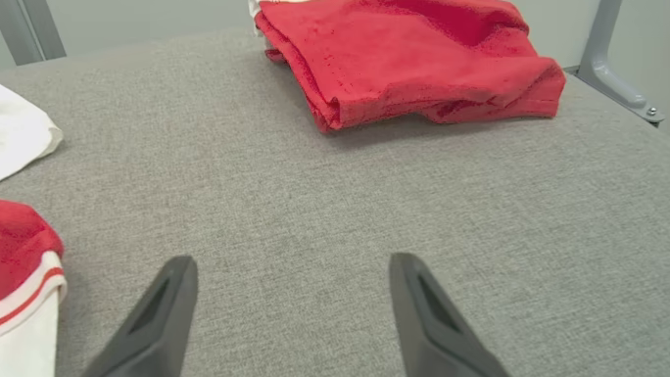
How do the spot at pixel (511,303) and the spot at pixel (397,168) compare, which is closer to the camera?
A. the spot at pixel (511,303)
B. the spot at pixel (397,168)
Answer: A.
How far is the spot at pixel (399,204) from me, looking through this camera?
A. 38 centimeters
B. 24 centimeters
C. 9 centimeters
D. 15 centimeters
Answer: B.
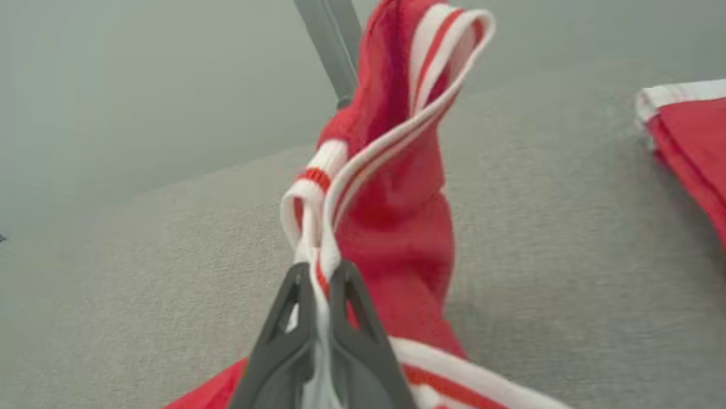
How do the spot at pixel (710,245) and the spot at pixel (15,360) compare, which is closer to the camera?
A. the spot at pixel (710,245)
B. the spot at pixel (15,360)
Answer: A.
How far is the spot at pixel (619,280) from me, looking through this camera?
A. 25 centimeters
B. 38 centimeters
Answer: A.
